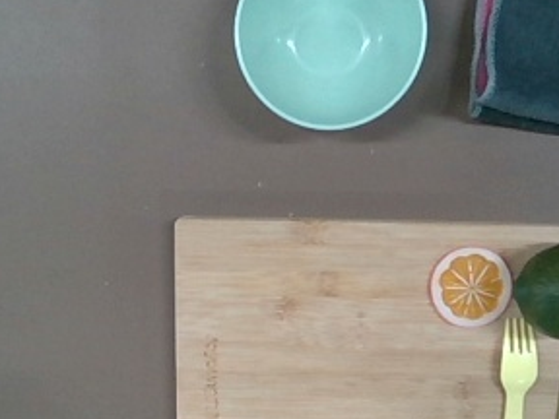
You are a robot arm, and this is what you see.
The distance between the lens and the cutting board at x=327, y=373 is 55.0 cm.
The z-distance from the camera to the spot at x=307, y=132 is 54.2 cm.
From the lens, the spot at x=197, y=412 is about 55.9 cm away.
